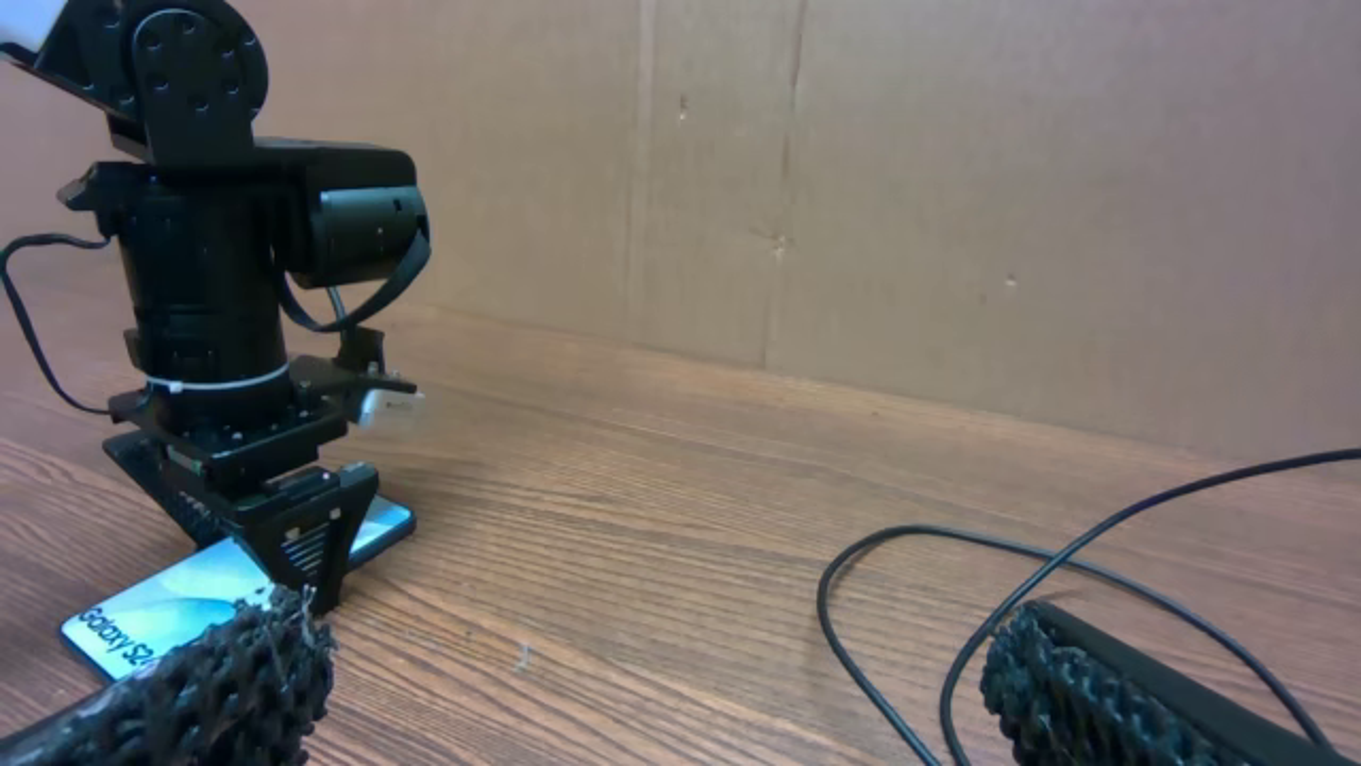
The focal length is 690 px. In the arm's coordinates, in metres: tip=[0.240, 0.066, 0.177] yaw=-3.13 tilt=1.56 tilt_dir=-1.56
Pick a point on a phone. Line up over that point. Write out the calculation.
Phone: pixel (158, 615)
Where the gripper would land: below the picture
Gap right in the picture ~ -0.242 m
Gap up in the picture ~ 0.177 m
Picture right, in the arm's axes = (cos(yaw), sin(yaw)) = (cos(-3.13), sin(-3.13)) = (-1.000, -0.012)
Picture up, in the arm's axes = (-sin(yaw), cos(yaw)) = (0.012, -1.000)
Move = gap right * picture right + gap up * picture up = -0.242 * (-1.000, -0.012) + 0.177 * (0.012, -1.000) = (0.244, -0.174) m
New position = tip + move = (0.240, 0.066) + (0.244, -0.174) = (0.484, -0.108) m
Length of the move = sqrt(0.244**2 + (-0.174)**2) = 0.300 m
Lined up before moving (within 0.02 m)? 0.300 >= 0.02, so no
